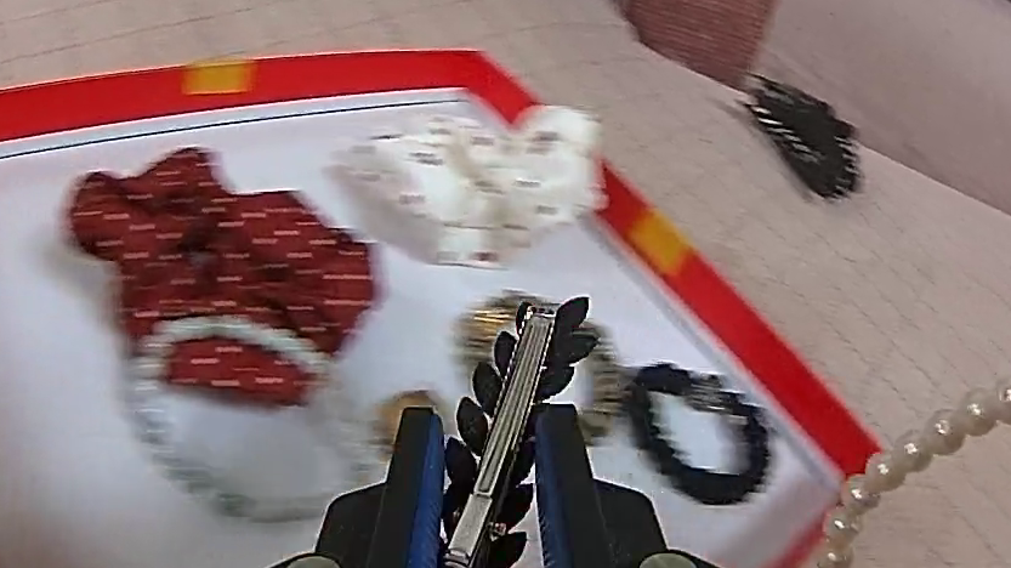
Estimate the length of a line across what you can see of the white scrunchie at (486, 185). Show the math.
Physical span ~ 5.9 cm
Opposite edges: (462, 117), (475, 266)
Span in the image = sqrt((475 - 462)**2 + (266 - 117)**2) = 150 px
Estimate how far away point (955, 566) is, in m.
0.252
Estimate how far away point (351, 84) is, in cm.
32.6
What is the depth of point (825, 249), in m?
0.406
